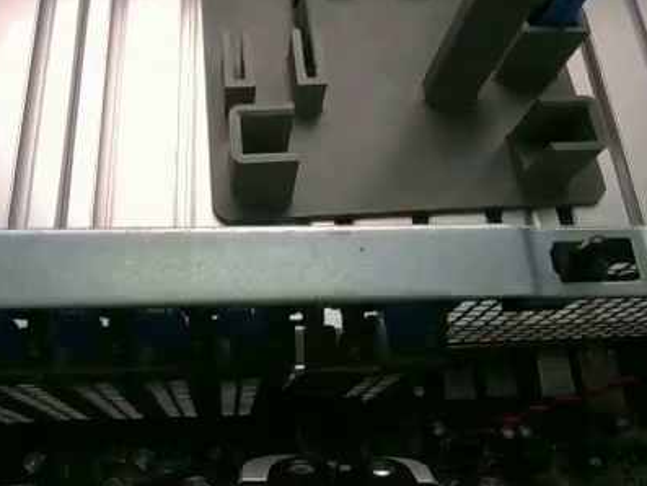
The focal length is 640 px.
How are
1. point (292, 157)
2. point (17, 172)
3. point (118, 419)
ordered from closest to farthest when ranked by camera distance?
point (118, 419)
point (292, 157)
point (17, 172)

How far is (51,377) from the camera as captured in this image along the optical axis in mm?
162

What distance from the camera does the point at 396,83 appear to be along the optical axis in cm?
36.0

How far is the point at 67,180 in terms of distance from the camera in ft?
1.040

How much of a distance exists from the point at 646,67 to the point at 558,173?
0.126 meters

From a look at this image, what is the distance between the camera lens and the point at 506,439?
272 millimetres

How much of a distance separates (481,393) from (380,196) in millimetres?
113

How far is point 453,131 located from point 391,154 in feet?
0.129

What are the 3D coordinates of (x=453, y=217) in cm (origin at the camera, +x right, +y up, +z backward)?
(6.8, 1.3, -33.9)

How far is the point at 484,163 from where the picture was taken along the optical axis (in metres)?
0.348

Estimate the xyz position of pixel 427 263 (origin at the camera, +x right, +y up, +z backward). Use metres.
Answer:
(0.022, -0.004, -0.136)

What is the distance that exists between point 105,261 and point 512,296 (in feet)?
0.276

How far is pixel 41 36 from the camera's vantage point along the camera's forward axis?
347mm

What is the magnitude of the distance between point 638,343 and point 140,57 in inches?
11.24

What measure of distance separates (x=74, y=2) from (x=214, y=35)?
8.6 centimetres

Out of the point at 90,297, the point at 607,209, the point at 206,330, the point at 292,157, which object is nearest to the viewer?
the point at 90,297

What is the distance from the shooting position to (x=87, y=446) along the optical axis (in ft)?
0.829

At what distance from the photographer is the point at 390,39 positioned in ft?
1.218

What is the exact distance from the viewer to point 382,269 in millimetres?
135

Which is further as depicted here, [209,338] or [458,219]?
[458,219]

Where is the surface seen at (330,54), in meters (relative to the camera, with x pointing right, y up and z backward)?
(0.004, 0.107, -0.362)

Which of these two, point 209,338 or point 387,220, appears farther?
point 387,220

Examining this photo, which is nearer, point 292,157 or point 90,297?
point 90,297
